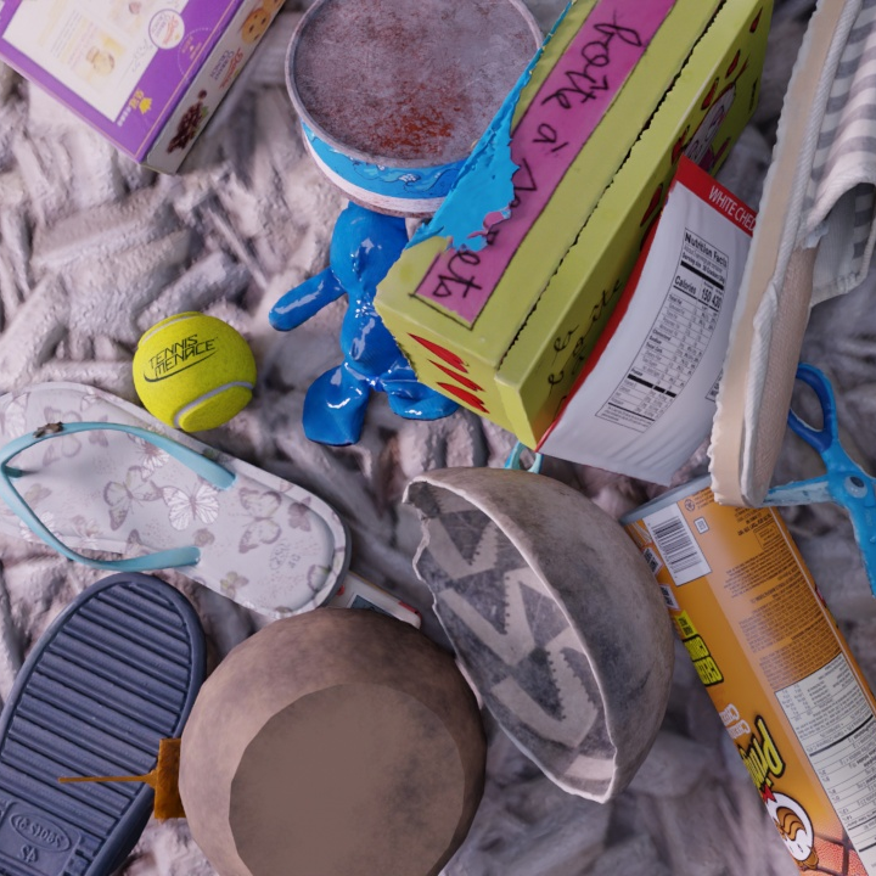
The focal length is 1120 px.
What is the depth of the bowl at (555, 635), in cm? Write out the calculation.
Endpoints: (447, 467), (613, 798)
Real size: about 18.3 cm
Apparent size = sqrt((613 - 447)^2 + (798 - 467)^2) = 370 px
Distance from the camera = focal length * real size / apparent size = 1120 * 18.3 / 370 = 55.4 cm
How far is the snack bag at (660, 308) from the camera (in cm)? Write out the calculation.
Endpoints: (742, 202), (608, 471)
Real size: about 14.5 cm
Apparent size = sqrt((742 - 608)^2 + (471 - 202)^2) = 301 px
Distance from the camera = focal length * real size / apparent size = 1120 * 14.5 / 301 = 54.0 cm
